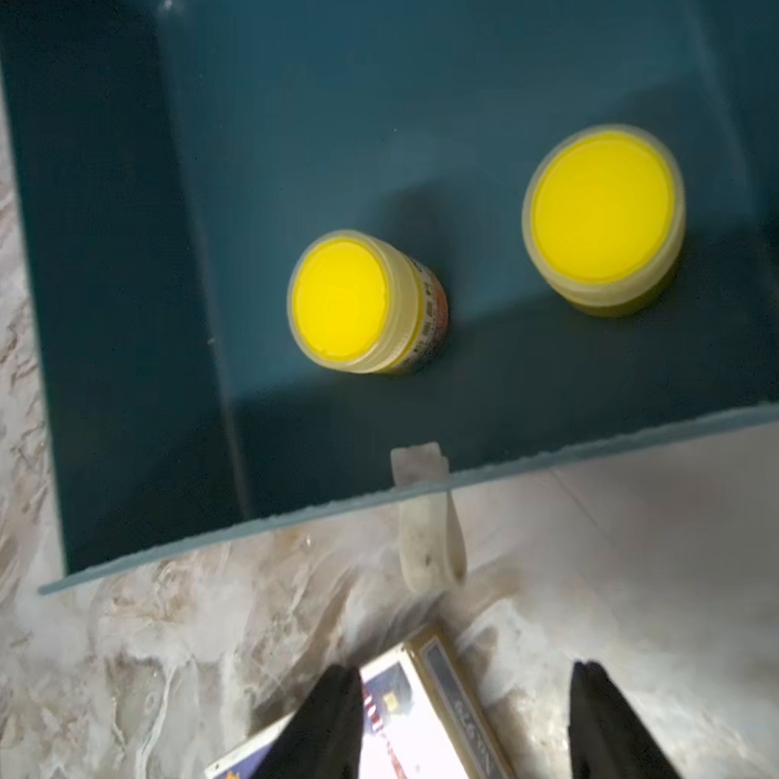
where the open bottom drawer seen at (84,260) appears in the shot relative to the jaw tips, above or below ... Above.
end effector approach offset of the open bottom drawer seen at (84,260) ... 3.5 inches.
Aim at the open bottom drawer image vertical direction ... Up.
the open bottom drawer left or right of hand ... Left.
